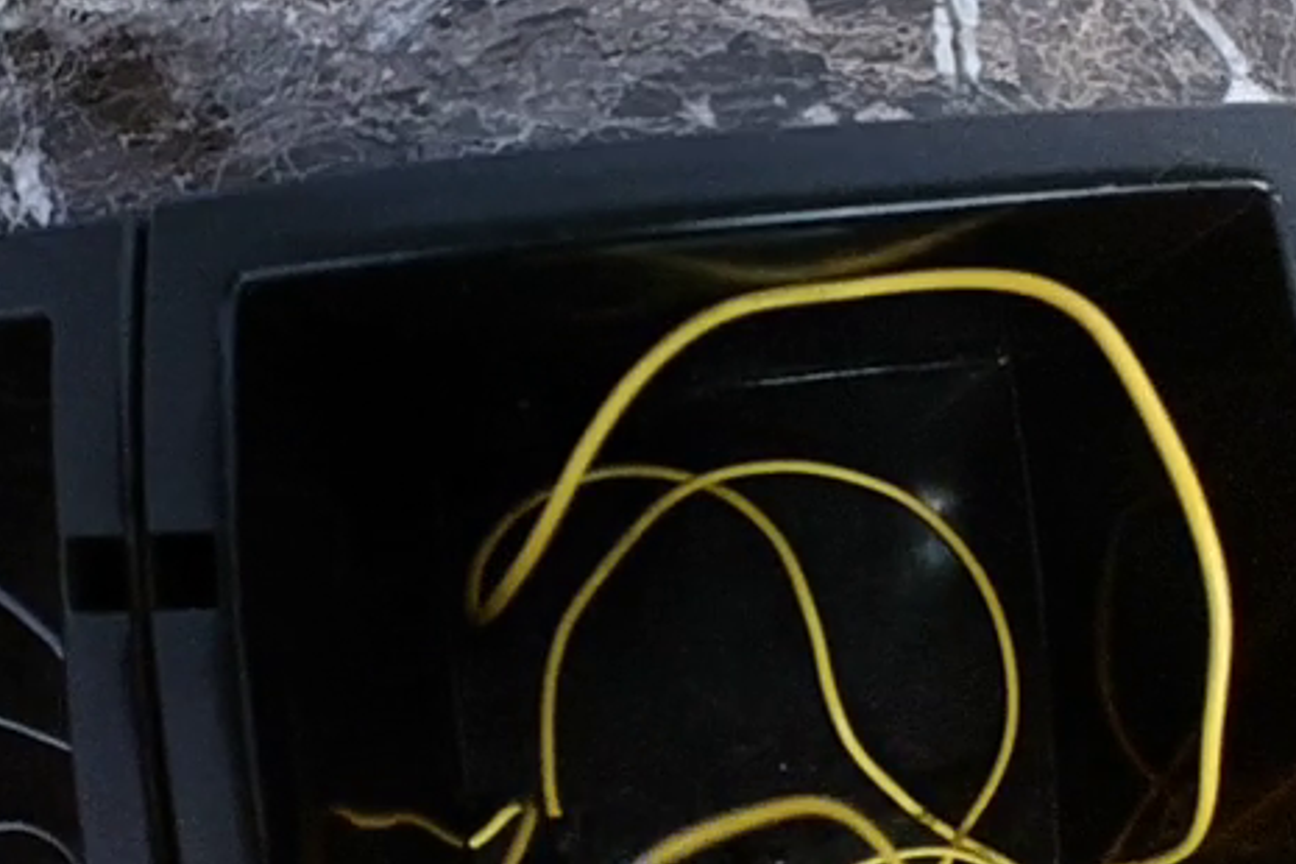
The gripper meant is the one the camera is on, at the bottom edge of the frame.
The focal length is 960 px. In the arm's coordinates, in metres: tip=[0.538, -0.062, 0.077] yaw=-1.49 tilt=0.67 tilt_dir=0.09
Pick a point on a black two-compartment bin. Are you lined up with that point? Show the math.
Black two-compartment bin: pixel (383, 352)
Spot straight below the gripper: (642, 763)
Error right in the image ≈ -0.028 m
Error up in the image ≈ 0.054 m
Image right, in the arm's axes = (cos(yaw), sin(yaw)) = (cos(-1.49), sin(-1.49)) = (0.081, -0.997)
Image up, in the arm's axes = (-sin(yaw), cos(yaw)) = (0.997, 0.081)
Move = error right × image right + error up × image up = -0.028 × (0.081, -0.997) + 0.054 × (0.997, 0.081) = (0.052, 0.032) m
Goal = tip + move = (0.538, -0.062) + (0.052, 0.032) = (0.590, -0.030) m
Length of the move = √(0.052² + 0.032²) = 0.061 m
Lined up (within 0.02 m)? 0.061 ≥ 0.02, so no
